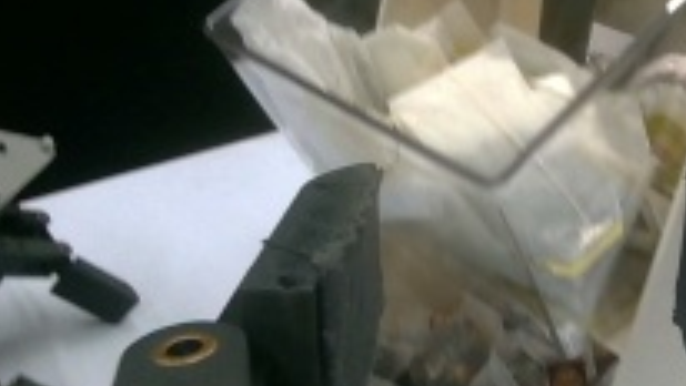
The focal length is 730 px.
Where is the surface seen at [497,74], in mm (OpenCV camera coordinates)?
(43, -33, 196)

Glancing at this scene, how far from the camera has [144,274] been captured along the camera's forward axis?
0.46 meters

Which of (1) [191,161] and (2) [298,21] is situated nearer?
(2) [298,21]

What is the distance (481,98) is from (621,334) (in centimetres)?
8.2

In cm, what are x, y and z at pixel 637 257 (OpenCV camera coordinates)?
(8.6, 1.9, 20.1)

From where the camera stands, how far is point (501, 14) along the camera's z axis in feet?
0.98

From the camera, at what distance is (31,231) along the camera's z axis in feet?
1.32

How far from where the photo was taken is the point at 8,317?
1.408 ft

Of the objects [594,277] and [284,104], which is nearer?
[594,277]

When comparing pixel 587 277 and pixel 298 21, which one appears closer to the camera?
pixel 587 277

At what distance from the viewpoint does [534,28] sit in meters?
0.30

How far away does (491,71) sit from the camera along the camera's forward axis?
0.645ft

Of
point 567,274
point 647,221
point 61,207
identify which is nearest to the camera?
point 567,274

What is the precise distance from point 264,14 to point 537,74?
0.09 meters

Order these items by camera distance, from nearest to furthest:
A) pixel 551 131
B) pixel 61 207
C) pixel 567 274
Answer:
pixel 551 131 < pixel 567 274 < pixel 61 207

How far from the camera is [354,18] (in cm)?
26.2

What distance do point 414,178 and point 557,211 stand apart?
1.43 inches

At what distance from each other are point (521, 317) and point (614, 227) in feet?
0.13

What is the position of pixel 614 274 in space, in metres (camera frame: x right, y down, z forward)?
(0.077, 0.024, 0.198)

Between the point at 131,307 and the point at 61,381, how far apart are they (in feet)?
0.16

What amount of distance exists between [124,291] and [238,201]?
13.1 centimetres

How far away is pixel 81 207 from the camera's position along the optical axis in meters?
0.53

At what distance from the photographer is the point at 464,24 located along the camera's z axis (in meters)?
0.27
